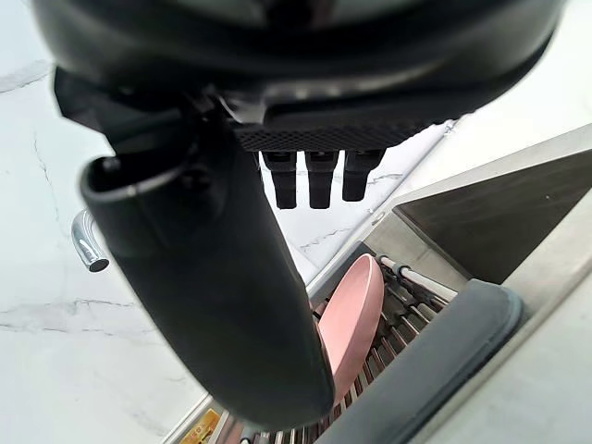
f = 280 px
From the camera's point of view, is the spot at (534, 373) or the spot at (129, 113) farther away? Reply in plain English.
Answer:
The more distant is the spot at (534, 373).
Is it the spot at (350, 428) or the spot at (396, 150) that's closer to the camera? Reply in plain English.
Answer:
Pretty sure it's the spot at (350, 428).
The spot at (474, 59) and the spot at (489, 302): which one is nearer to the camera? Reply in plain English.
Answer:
The spot at (474, 59) is closer.
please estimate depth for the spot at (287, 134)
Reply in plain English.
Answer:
Somewhere near 0.068 m.
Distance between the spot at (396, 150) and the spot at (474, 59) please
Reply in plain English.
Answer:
~0.540 m
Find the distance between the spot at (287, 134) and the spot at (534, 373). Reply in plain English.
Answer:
It comes to 0.093 m.
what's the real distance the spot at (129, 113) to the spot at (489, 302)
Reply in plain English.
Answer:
The distance is about 0.116 m.
